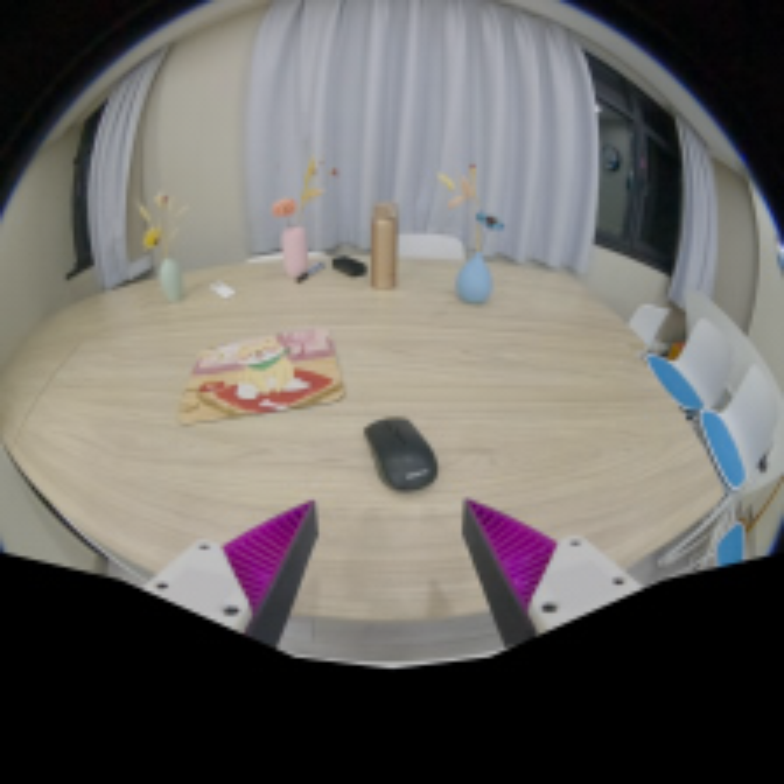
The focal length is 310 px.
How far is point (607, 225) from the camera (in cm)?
136.2
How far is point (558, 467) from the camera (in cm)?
34.3
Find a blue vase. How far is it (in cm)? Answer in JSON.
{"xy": [474, 281], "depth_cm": 64.1}
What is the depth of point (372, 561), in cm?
25.2
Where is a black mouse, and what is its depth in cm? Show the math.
Position in the image: (404, 460)
Opposite edges: (375, 463), (425, 445)
Span in pixels = √((425 − 375)² + (463 − 445)²) = 53 px
Real span ≈ 5.5 cm
Distance = focal length × real span / span in pixels = 310 × 5.5 / 53 = 32.2 cm
